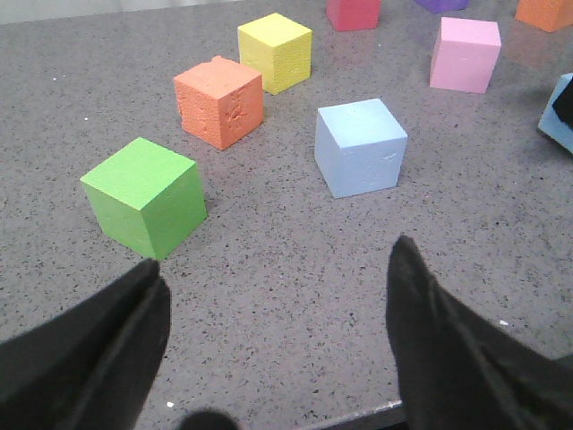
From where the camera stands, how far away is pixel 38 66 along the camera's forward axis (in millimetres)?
553

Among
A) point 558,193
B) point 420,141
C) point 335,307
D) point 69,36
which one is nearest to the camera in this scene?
point 335,307

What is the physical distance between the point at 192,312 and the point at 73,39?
18.56 inches

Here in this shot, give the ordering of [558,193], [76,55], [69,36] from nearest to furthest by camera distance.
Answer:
1. [558,193]
2. [76,55]
3. [69,36]

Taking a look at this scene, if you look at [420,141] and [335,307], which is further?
[420,141]

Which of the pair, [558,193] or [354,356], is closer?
[354,356]

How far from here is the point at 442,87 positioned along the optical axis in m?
0.515

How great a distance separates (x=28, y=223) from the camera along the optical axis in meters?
0.370

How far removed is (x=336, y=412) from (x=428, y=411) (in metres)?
0.192

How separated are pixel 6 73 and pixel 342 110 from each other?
0.428 meters

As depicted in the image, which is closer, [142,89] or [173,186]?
[173,186]

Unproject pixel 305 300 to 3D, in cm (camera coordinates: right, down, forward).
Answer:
(1.3, 7.6, 31.8)

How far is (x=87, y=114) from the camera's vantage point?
0.481 metres

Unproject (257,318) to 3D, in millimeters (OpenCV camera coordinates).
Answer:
(-21, 86, 307)

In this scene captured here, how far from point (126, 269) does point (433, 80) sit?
390 millimetres

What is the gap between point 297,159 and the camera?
0.428 m

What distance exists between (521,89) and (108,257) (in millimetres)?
477

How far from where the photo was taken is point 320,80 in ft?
1.739

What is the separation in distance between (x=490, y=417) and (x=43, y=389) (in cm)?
6.9

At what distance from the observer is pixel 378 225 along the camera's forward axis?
368mm

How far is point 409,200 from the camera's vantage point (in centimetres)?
38.9

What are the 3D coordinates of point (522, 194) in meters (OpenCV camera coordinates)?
(0.208, 0.000, 0.391)

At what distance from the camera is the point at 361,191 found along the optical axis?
1.284 feet
